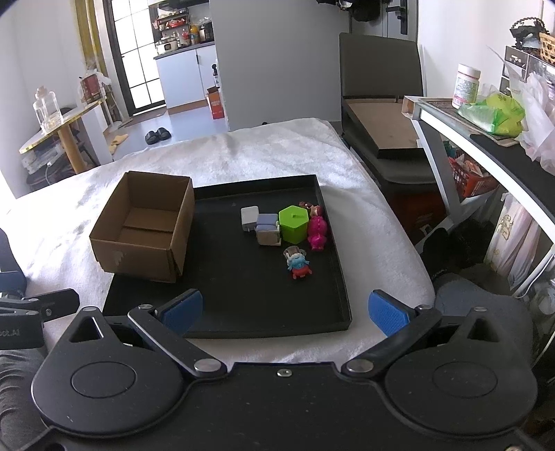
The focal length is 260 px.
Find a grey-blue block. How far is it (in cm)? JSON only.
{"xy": [268, 228], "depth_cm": 46.1}
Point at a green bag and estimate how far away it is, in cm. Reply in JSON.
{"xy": [493, 111], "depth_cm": 28.4}
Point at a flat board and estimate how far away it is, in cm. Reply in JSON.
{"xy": [382, 118], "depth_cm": 82.7}
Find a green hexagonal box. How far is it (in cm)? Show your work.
Location: (294, 224)
Endpoints: (279, 225), (307, 225)
Apparent span = 307 − 279 = 28 px
True span ≈ 5.0 cm
Distance from the camera = focal length × true span / apparent span = 260 × 5.0 / 28 = 46.4 cm
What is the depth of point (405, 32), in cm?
86.7
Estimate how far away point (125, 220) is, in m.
0.487
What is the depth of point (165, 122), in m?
2.477
